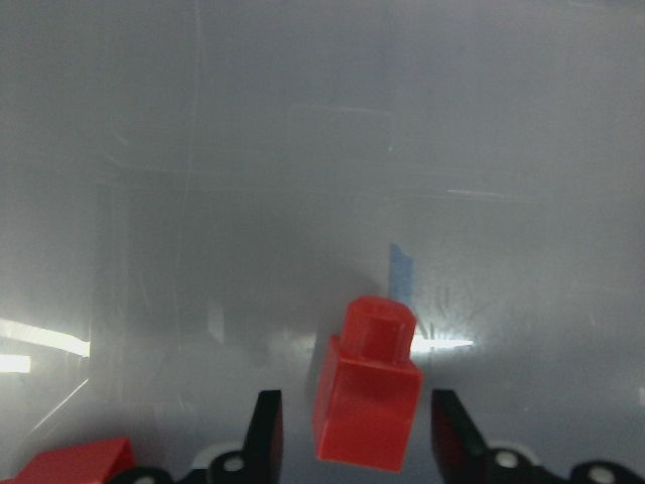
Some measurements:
I'd like the distance from the camera to the point at (107, 84).
=> About 179 millimeters from the camera.
How far does the camera sit from the point at (530, 17)?
=> The depth is 192 millimeters.
Based on this photo, what's the distance between the point at (191, 98) and the point at (39, 263)?
=> 88 millimeters or so.
